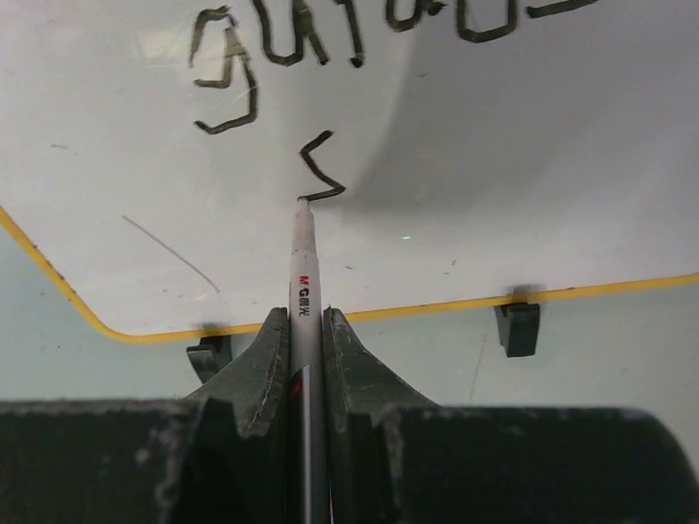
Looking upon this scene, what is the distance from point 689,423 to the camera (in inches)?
9.13

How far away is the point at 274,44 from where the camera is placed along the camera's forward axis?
0.435 feet

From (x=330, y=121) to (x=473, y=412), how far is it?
13.0 centimetres

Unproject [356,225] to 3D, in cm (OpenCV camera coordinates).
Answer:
(0.2, -1.4, 18.5)

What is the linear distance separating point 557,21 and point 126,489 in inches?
5.86

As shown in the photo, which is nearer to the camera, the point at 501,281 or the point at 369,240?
the point at 369,240

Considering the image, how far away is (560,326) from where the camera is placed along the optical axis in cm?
23.7

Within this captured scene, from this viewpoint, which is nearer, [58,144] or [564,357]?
[58,144]

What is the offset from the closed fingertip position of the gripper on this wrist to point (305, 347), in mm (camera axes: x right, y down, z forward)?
(3, 2, -43)

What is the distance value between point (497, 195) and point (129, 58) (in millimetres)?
132

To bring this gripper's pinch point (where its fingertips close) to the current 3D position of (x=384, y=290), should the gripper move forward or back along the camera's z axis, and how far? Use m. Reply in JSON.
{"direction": "forward", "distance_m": 0.066}

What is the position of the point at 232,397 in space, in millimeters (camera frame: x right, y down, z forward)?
(-19, 22, 75)

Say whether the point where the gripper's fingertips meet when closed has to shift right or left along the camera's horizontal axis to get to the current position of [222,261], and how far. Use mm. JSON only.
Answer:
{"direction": "left", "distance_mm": 41}

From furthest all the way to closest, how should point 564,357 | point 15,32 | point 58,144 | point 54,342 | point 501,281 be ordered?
point 54,342
point 564,357
point 501,281
point 58,144
point 15,32

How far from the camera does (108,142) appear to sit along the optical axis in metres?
0.152

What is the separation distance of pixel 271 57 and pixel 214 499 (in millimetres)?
130

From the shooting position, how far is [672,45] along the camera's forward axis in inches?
5.48

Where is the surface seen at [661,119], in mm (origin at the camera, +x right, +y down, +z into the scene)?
(98, -45, 156)

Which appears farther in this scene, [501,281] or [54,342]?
[54,342]

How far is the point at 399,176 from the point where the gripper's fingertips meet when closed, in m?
0.060

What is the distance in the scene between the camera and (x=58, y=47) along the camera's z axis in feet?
0.422

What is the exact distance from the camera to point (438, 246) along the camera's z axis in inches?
7.69

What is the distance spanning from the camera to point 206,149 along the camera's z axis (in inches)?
6.15

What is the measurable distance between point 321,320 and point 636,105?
0.119 m

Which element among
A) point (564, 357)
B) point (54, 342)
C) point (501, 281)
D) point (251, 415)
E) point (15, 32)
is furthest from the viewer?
point (54, 342)

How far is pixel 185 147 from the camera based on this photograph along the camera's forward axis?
15.5 centimetres
